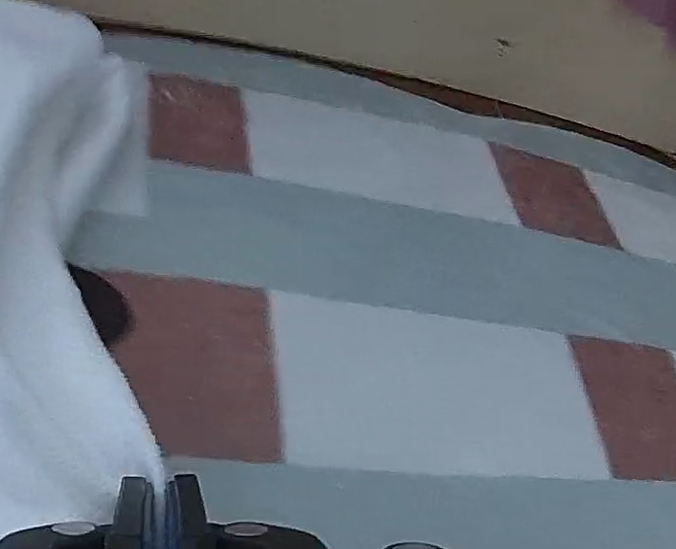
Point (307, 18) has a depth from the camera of 397 mm.
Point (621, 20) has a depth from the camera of 427 mm.
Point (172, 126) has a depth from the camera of 326 mm.
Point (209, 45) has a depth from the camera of 384 mm.
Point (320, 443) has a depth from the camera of 246 mm.
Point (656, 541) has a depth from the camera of 276 mm.
